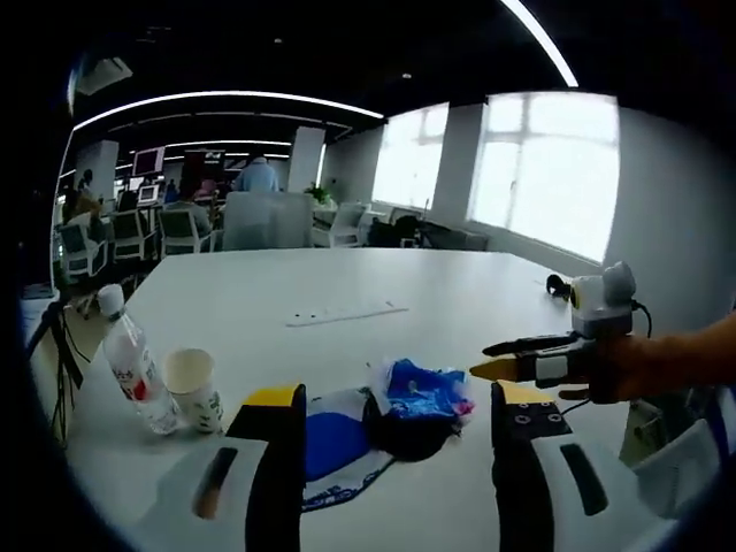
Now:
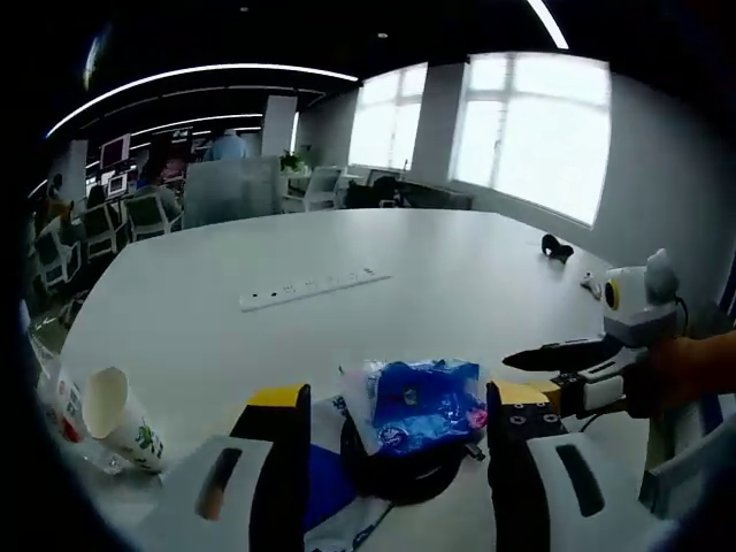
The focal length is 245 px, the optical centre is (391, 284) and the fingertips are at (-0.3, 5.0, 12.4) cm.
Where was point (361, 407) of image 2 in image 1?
[380, 385]
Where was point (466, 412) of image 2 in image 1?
[452, 403]
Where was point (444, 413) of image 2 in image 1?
[435, 401]
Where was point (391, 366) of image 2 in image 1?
[401, 361]
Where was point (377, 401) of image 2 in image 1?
[390, 381]
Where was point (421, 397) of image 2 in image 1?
[420, 387]
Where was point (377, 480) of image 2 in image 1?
[385, 437]
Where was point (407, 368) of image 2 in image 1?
[412, 365]
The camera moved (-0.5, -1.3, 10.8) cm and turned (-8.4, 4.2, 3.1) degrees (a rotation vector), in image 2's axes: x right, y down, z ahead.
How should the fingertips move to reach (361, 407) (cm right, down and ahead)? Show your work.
Same point in image 1: (380, 385)
Lens distortion: small
With the camera's turn undone = (380, 385) rotated by (8.4, -4.2, -3.1) degrees = (367, 346)
Parallax in y = 346 - 407 = -61 px
Pixels from centre = 346 - 284 = 62 px
Depth = (focal length × move down - pixels from centre × move ahead) / parallax = (245 × (-1.3) - 62 × 10.8) / (-61) = (-318.5 - 669.6) / (-61) = -988.1 / (-61) = 16.2 cm
Right of the camera ≈ -2.2 cm
Down from the camera ≈ 9.1 cm
From the fingertips = (right, down, depth) - fingertips = (-2.2, 9.1, 16.2) - (-0.3, 5.0, 12.4) = (-1.9, 4.1, 3.8) cm
Between the fingers? no
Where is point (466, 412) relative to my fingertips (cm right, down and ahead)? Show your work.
Same point in image 1: (452, 403)
Lens distortion: large, but it has little effect on this depth
With the camera's turn undone = (452, 403) rotated by (8.4, -4.2, -3.1) degrees = (435, 357)
Parallax in y = 357 - 412 = -55 px
Pixels from centre = 357 - 284 = 73 px
Depth = (focal length × move down - pixels from centre × move ahead) / parallax = (245 × (-1.3) - 73 × 10.8) / (-55) = (-318.5 - 788.4) / (-55) = -1106.9 / (-55) = 20.1 cm
Right of the camera ≈ 7.1 cm
Down from the camera ≈ 12.1 cm
From the fingertips = (right, down, depth) - fingertips = (7.1, 12.1, 20.1) - (-0.3, 5.0, 12.4) = (7.4, 7.1, 7.7) cm
Between the fingers? no
